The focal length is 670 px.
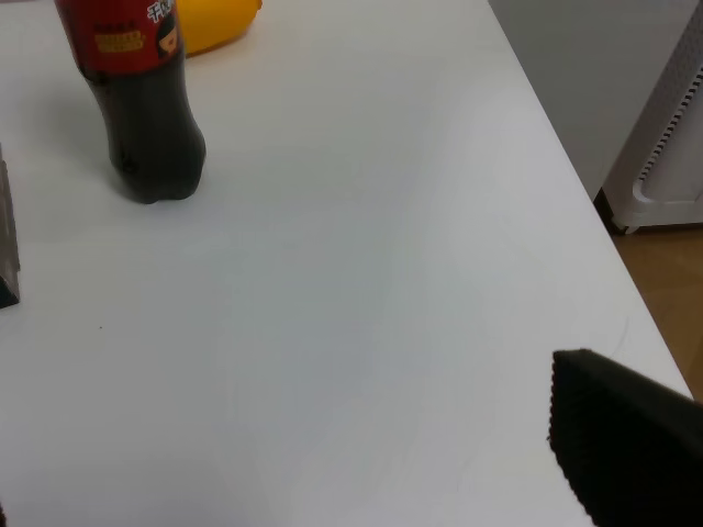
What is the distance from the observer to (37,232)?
38.7cm

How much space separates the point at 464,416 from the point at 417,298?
0.07 metres

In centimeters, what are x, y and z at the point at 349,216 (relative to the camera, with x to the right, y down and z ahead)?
(-0.2, -2.9, 40.6)

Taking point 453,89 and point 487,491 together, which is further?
point 453,89

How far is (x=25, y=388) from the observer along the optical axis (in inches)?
12.89

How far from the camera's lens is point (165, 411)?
12.70 inches

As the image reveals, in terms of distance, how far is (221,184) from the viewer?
41.6 centimetres

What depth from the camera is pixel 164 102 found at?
360 millimetres

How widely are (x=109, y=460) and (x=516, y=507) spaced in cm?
18.5

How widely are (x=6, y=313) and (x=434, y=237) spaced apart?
9.36 inches

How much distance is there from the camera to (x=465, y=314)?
366mm

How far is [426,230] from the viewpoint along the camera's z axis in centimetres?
40.3

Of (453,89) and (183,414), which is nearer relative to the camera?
(183,414)

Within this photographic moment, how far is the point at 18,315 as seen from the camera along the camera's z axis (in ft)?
1.15

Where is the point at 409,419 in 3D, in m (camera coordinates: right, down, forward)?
(0.027, 0.076, 0.326)

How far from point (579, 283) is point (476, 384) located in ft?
0.31

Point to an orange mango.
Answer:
[215,21]
